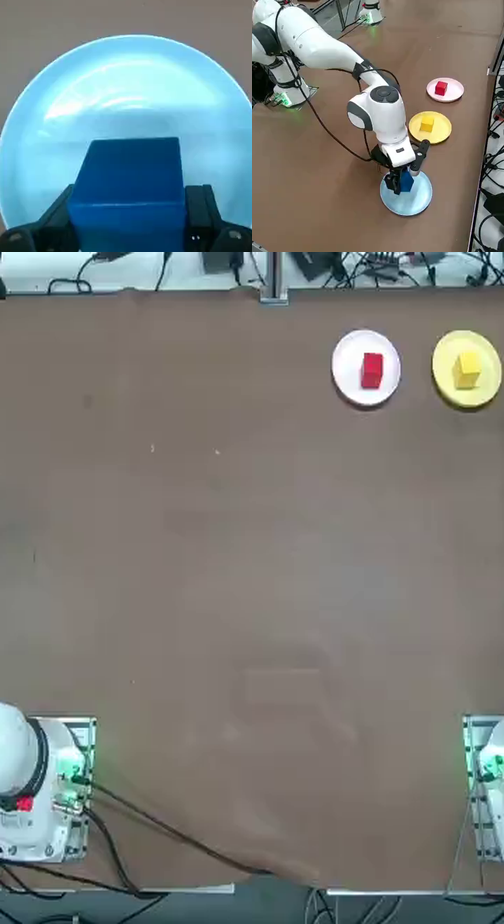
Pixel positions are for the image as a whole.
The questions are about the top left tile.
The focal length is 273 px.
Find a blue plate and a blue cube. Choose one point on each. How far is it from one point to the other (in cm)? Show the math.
Blue plate: at (132, 79), depth ≈ 20.5 cm
Blue cube: at (129, 192), depth ≈ 11.5 cm
Gap across the image ≈ 5.8 cm
Depth gap = 20.5 − 11.5 = 9.0 cm
Total distance = √(gap across the image² + depth gap²) = √(5.8² + 9.0²) = 10.7 cm
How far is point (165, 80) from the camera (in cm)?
20.8
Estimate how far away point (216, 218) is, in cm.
11.2
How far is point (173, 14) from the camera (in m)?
0.21
